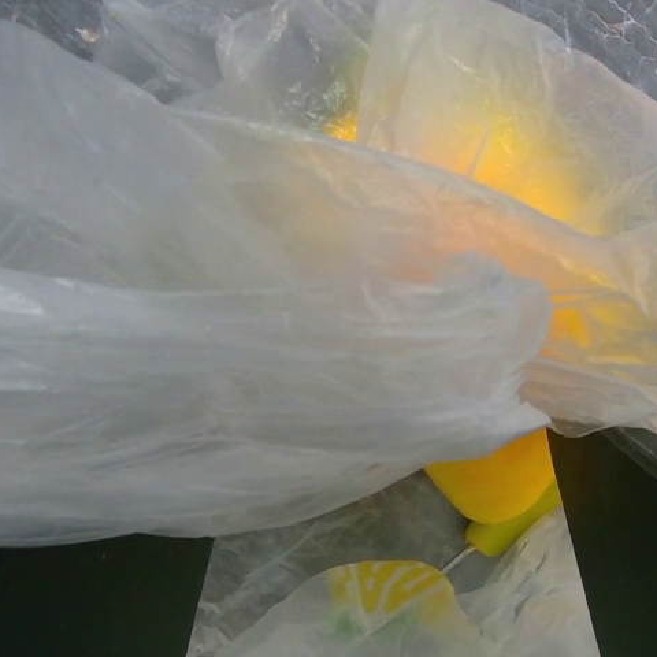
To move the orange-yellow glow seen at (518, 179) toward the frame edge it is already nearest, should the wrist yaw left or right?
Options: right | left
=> left
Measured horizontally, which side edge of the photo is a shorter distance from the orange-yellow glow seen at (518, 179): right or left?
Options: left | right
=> right
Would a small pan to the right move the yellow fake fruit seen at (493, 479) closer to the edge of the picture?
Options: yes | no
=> no
